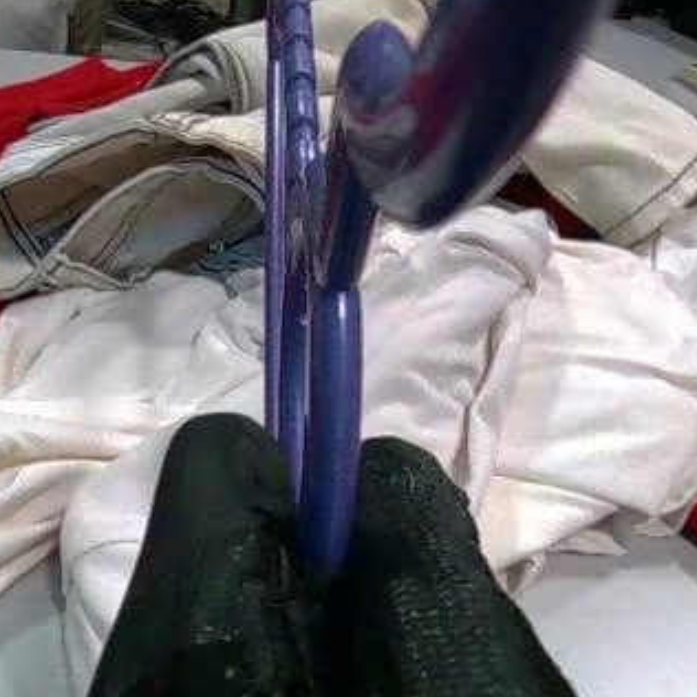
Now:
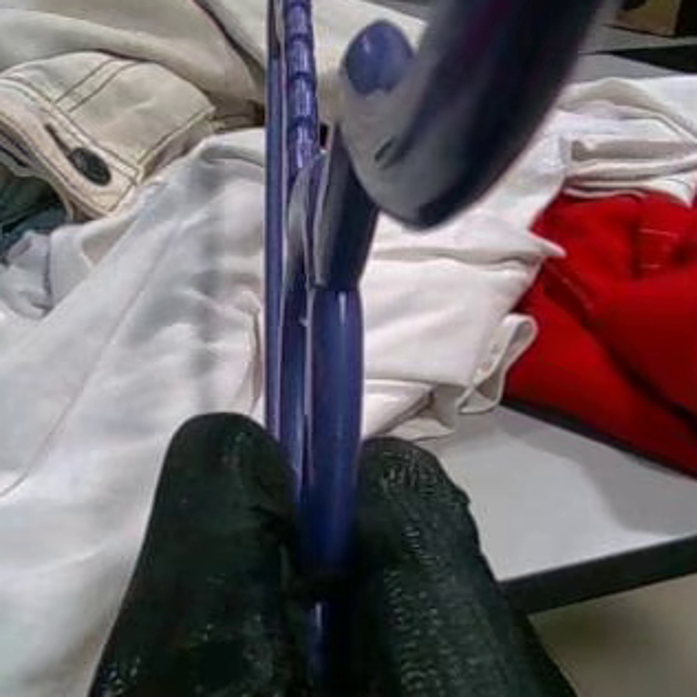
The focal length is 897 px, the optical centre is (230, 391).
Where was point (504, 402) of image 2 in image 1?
[685, 534]
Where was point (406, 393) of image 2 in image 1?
[593, 510]
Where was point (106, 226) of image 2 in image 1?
hidden
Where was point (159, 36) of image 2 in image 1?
hidden
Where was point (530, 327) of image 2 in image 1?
out of view
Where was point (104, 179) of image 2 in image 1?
hidden
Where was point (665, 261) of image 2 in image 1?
out of view
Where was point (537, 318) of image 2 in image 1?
out of view
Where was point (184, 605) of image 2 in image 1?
on the gripper
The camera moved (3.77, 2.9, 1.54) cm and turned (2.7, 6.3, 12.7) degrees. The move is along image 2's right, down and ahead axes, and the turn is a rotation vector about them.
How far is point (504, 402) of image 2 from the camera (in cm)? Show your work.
In image 1: (685, 534)
Lens distortion: small
With the camera's turn undone = (685, 534) rotated by (-2.7, -6.3, -12.7) degrees = (594, 480)
Shift in x = 594 − 504 = 90 px
Pixels from centre = 594 − 230 = 364 px
Depth = (focal length × move right − pixels from centre × move ahead) / shift = (897 × 3.77 − 364 × 1.54) / 90 = (3381.69 − 560.56) / 90 = 2821.13 / 90 = 31.3 cm
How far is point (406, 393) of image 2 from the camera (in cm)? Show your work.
In image 1: (593, 510)
Lens distortion: small
With the camera's turn undone = (593, 510) rotated by (-2.7, -6.3, -12.7) degrees = (506, 478)
Shift in x = 506 − 406 = 100 px
Pixels from centre = 506 − 230 = 276 px
Depth = (focal length × move right − pixels from centre × move ahead) / shift = (897 × 3.77 − 276 × 1.54) / 100 = (3381.69 − 425.04) / 100 = 2956.65 / 100 = 29.6 cm
